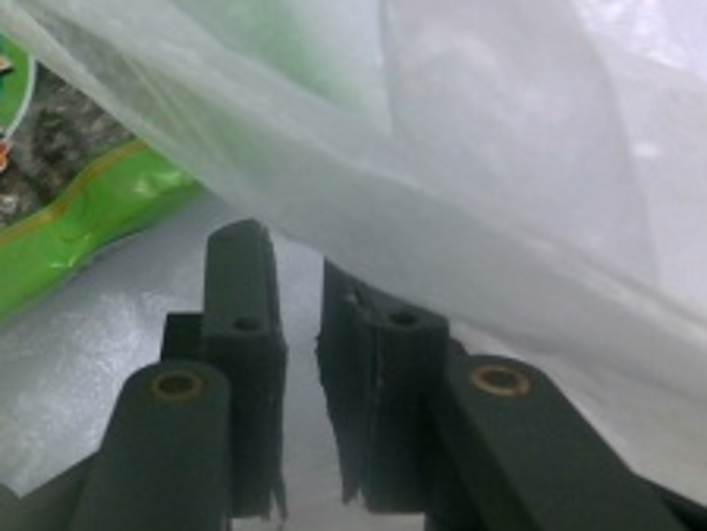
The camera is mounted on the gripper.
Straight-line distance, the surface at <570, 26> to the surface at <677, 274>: 5.2 centimeters.
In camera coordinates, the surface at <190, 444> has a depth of 6.0 centimeters.
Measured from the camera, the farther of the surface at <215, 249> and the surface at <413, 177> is the surface at <413, 177>.
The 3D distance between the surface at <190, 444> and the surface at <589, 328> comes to 7.2 centimeters.
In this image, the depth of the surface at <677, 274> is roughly 11.8 centimeters.
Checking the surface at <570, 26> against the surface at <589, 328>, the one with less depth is the surface at <589, 328>.
